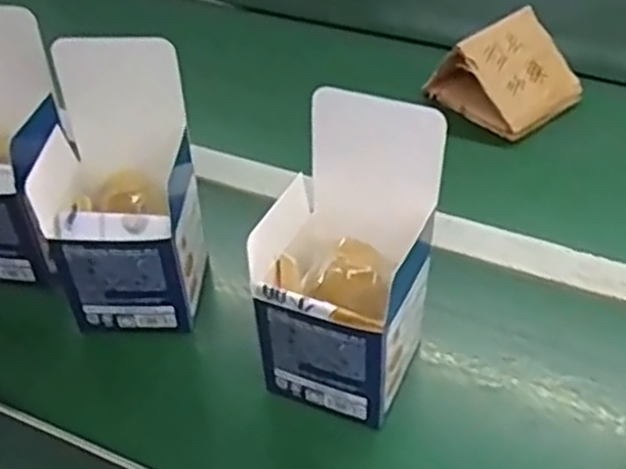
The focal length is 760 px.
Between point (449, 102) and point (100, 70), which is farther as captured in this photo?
point (449, 102)

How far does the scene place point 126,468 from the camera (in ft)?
1.438

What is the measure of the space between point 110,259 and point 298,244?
0.121 metres

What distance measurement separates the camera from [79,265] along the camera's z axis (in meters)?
0.486

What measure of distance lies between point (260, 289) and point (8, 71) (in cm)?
33.7

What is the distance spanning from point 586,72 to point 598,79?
0.54 inches

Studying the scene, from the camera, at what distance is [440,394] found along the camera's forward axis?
1.653ft

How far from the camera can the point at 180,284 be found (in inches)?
19.97

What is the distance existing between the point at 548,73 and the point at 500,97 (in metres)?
0.064

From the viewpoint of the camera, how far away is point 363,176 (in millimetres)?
452

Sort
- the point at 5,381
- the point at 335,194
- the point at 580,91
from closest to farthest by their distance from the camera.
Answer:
the point at 335,194
the point at 5,381
the point at 580,91

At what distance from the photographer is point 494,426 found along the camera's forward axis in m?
0.495

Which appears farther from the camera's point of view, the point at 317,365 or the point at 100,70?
the point at 100,70

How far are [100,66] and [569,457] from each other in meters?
0.405

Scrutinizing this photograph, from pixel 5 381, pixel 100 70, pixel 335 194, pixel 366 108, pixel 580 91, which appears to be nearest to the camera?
pixel 366 108

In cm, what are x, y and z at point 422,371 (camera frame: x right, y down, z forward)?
(7.4, 9.3, 51.2)

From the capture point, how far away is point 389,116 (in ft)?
1.390

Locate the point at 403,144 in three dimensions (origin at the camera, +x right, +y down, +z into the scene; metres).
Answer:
(0.051, -0.051, 0.428)

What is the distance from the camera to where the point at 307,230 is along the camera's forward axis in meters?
0.479

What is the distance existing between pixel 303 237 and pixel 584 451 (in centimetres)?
22.4

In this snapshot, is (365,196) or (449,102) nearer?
(365,196)

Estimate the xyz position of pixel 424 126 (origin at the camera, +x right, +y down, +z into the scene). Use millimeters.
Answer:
(61, -59, 415)

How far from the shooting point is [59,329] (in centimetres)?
57.0
